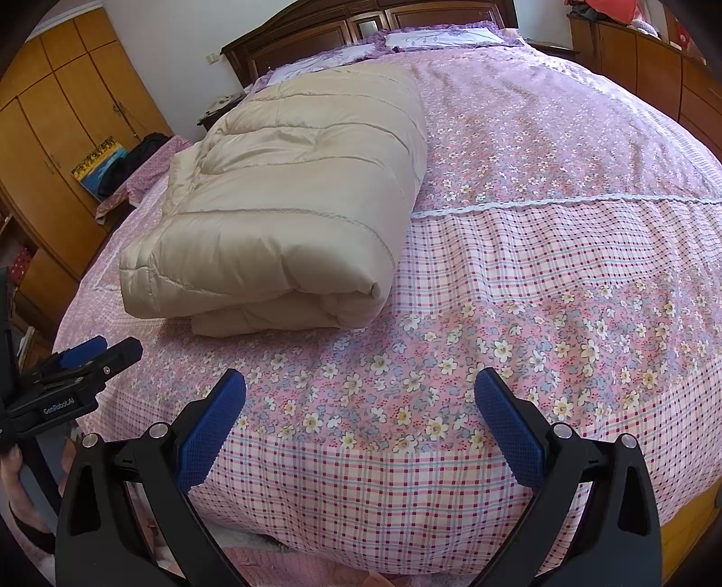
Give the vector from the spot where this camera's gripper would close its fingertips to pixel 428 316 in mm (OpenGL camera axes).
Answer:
(39, 25, -26)

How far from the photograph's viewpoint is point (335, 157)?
5.68 inches

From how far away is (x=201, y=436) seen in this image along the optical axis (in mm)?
69

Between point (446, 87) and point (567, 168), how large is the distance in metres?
0.40

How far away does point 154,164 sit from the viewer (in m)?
1.23

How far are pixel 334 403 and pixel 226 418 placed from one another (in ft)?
0.21

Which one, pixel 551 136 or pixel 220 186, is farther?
pixel 551 136

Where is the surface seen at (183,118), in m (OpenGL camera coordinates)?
(-1.538, 1.556, -1.731)

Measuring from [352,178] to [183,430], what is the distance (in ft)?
0.44

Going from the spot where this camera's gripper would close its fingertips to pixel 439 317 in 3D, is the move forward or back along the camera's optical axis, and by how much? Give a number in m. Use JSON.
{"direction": "forward", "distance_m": 0.024}

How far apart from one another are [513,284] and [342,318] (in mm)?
108

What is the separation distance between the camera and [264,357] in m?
0.17

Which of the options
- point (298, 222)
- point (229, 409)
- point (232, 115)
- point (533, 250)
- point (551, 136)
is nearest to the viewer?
point (229, 409)

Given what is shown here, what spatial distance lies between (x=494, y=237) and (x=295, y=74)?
158.1 cm

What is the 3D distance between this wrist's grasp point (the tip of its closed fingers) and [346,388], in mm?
21

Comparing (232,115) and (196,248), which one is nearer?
(196,248)

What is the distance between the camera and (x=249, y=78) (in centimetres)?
147.4

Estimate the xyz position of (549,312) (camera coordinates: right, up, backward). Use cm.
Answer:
(11.5, -1.0, -14.0)

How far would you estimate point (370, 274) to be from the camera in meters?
0.12

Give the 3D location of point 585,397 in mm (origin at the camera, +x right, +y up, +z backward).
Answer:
(118, -53, -103)

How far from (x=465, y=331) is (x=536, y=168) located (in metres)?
0.20

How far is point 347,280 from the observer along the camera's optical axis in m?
0.12

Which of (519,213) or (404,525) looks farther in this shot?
(519,213)

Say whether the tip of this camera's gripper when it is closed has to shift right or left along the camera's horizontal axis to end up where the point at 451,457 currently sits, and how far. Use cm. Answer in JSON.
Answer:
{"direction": "right", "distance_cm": 4.2}

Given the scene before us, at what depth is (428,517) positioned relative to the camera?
0.312 ft

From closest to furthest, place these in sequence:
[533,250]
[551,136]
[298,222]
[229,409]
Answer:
[229,409] → [298,222] → [533,250] → [551,136]

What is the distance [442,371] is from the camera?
0.444 feet
